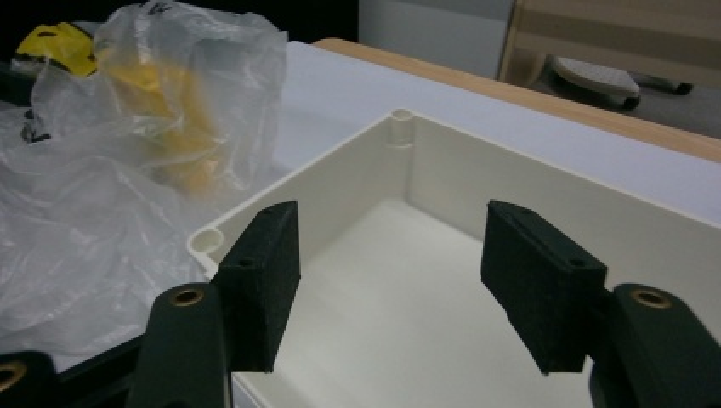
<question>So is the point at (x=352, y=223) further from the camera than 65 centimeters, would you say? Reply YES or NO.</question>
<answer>NO</answer>
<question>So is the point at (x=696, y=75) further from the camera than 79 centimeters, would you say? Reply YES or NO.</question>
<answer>YES</answer>
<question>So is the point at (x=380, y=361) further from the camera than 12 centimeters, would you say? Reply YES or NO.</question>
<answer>YES</answer>
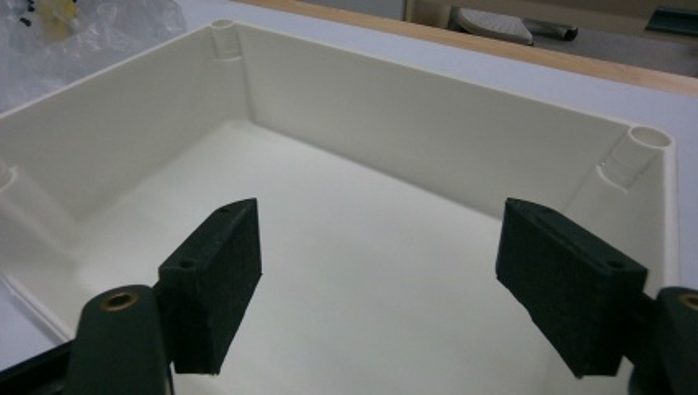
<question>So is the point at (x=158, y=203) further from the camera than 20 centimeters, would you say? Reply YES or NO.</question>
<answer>YES</answer>
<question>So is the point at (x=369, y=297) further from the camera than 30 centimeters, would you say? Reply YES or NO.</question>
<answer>NO</answer>
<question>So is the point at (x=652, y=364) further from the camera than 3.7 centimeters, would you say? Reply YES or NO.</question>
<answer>YES</answer>
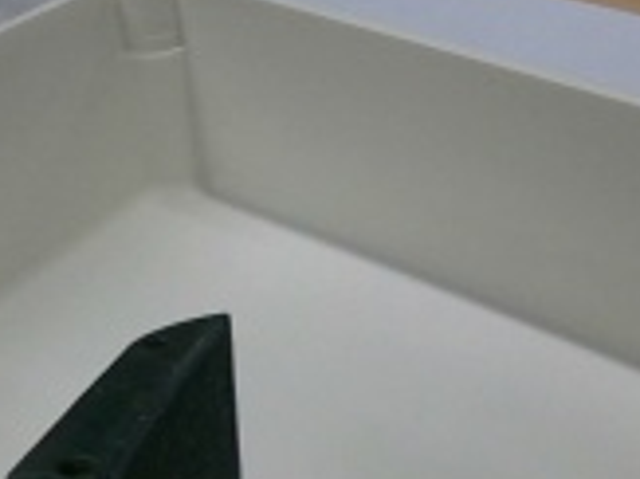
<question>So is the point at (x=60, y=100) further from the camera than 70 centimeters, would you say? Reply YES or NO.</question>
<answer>NO</answer>
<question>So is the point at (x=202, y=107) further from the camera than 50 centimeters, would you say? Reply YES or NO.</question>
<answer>NO</answer>
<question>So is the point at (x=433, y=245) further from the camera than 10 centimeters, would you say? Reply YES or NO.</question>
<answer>YES</answer>
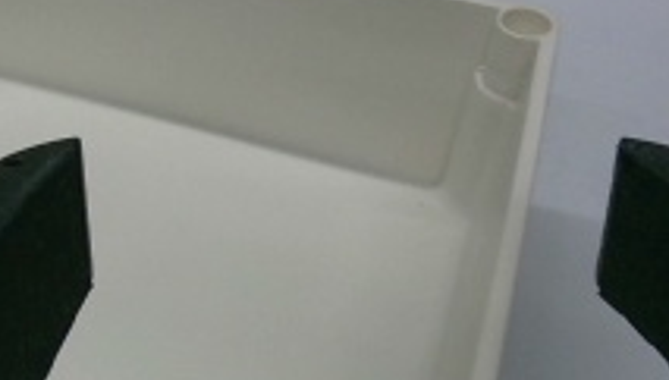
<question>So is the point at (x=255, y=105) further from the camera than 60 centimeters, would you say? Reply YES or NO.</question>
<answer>NO</answer>
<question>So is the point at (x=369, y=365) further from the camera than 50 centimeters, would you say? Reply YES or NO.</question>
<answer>NO</answer>
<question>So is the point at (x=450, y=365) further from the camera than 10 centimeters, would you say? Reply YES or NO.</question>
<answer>YES</answer>
